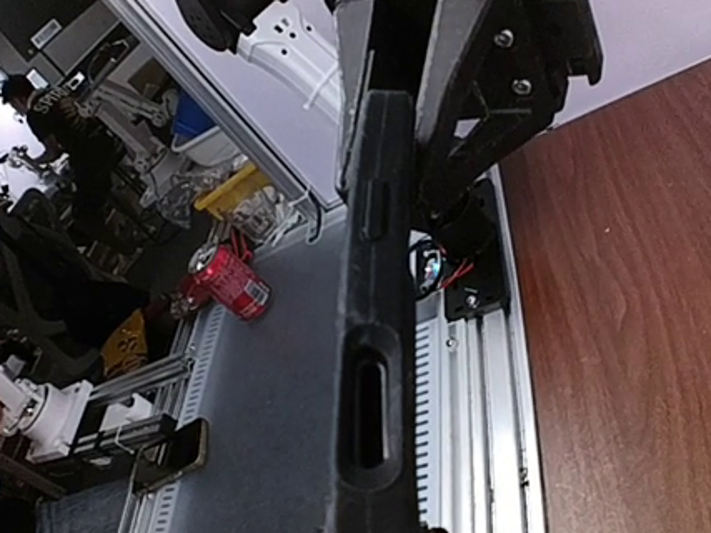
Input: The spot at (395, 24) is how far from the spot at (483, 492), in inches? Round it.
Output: 15 in
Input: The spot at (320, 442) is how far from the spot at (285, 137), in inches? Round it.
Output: 17 in
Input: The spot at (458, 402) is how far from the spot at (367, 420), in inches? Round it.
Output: 18 in
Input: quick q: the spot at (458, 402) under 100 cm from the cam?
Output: yes
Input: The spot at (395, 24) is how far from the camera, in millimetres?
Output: 192 mm
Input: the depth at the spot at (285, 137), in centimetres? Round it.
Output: 79 cm
